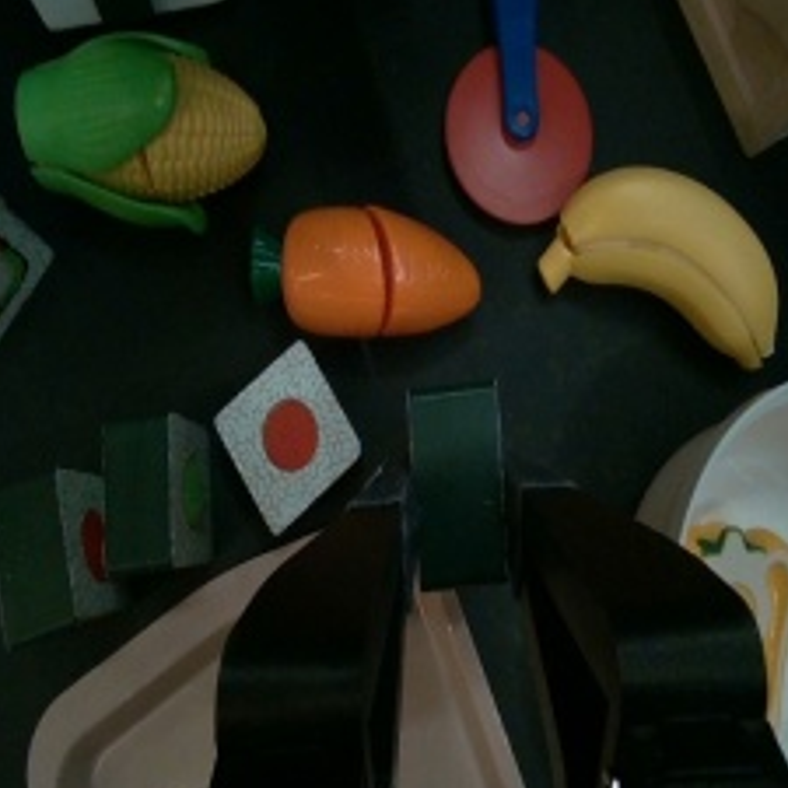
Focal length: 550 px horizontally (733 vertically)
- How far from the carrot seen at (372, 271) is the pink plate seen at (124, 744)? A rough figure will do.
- roughly 14 cm
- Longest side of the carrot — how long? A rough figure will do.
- roughly 6 cm
